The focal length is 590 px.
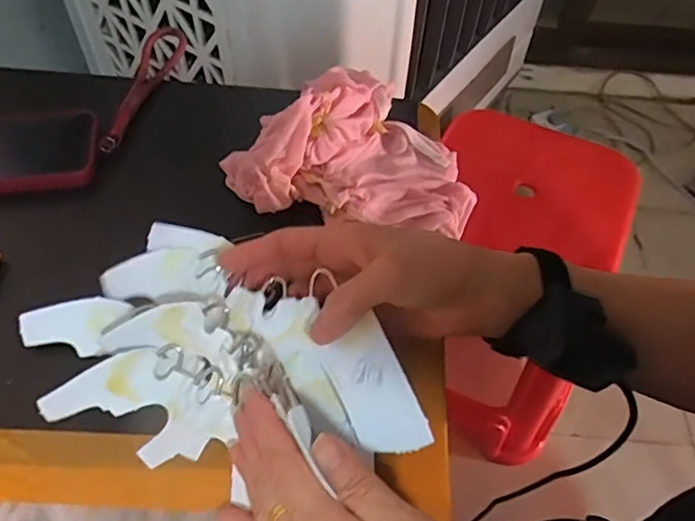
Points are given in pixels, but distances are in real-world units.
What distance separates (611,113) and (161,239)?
1.26 metres

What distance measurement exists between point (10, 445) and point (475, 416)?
80.3 centimetres

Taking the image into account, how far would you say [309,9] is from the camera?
610mm

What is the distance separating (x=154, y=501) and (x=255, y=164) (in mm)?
234

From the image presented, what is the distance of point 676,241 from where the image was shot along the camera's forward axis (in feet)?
4.15

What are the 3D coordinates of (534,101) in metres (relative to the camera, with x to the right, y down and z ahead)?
(0.458, -0.389, 1.437)

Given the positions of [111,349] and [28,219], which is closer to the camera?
[111,349]

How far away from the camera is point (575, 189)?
797 millimetres

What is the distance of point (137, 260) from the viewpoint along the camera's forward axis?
1.308 ft

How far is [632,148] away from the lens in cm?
132.1

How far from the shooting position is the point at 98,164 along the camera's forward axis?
1.550 feet

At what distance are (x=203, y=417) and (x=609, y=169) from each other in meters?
0.66

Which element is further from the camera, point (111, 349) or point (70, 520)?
point (111, 349)

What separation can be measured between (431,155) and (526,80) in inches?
41.07

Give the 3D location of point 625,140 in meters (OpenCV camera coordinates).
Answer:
(0.628, -0.271, 1.326)

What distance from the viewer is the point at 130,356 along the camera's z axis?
1.142 feet

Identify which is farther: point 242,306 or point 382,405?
point 242,306

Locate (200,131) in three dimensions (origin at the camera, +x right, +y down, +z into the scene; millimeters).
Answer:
(-126, -111, 504)

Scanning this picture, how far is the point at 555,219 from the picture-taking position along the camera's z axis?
2.611 ft

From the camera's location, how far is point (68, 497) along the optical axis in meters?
0.33

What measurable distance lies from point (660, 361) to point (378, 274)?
0.625 feet

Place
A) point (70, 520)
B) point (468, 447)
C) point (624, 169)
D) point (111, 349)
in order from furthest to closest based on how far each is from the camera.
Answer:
point (468, 447)
point (624, 169)
point (111, 349)
point (70, 520)

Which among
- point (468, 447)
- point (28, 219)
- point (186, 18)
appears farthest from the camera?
point (468, 447)
